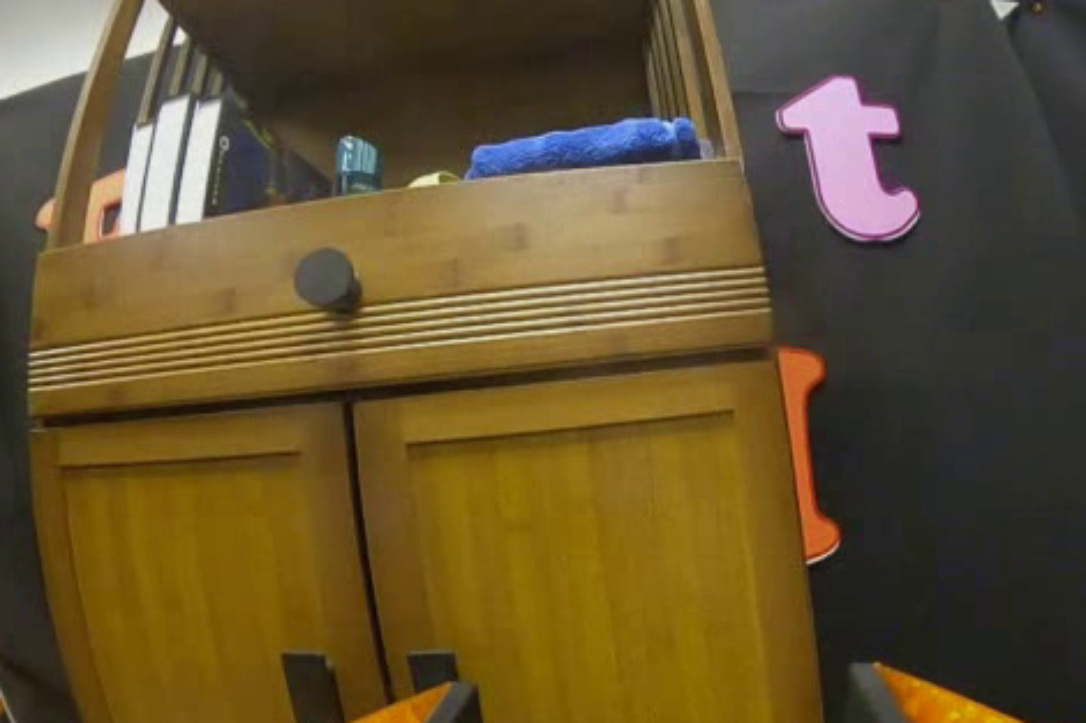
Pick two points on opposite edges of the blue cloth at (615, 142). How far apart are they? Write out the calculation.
Real span ~ 16.3 cm
Endpoints: (473, 156), (694, 135)
Span in the image = sqrt((694 - 473)**2 + (156 - 135)**2) = 222 px
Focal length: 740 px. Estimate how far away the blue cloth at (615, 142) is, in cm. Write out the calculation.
Distance = focal length * real span / span in the image = 740 * 16.3 / 222 = 54.3 cm
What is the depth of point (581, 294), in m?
0.460
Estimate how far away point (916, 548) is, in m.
0.890
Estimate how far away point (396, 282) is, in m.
0.453
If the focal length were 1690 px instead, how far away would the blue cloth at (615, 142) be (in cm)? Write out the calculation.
Distance = focal length * real span / span in the image = 1690 * 16.3 / 222 = 124.1 cm
